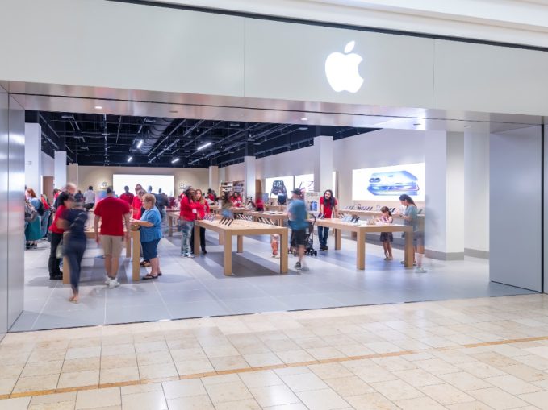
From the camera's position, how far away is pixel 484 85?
228 inches

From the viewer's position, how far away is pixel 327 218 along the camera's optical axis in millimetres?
10769

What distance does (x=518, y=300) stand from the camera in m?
6.15

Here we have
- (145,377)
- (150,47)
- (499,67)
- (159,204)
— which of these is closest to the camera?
(145,377)

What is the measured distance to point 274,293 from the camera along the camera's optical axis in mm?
6283

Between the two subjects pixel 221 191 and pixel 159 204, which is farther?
pixel 221 191

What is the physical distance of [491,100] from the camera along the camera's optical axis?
582cm

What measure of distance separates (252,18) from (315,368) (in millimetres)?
3507

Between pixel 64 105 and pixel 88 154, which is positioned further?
pixel 88 154

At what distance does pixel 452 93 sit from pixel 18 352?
5371 millimetres

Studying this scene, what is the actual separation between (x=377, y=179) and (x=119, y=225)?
370 inches

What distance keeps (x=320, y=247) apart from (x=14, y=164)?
750 cm

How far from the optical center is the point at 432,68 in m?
5.55

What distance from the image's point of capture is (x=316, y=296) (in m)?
6.16

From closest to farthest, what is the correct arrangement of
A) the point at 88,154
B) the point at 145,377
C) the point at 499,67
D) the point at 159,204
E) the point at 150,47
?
1. the point at 145,377
2. the point at 150,47
3. the point at 499,67
4. the point at 159,204
5. the point at 88,154

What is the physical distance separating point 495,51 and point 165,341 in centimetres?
522

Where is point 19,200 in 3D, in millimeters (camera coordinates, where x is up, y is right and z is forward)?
(44, -2759, 4866)

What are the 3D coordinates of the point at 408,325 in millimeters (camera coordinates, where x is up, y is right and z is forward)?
(-1267, 1408, 4857)

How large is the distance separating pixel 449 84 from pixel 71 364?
5.05 metres

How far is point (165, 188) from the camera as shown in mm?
30328

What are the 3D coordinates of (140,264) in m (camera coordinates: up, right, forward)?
(-1.03, -2.32, 7.84)

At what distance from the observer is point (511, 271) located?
22.9 feet

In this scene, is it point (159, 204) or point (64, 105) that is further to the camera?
point (159, 204)
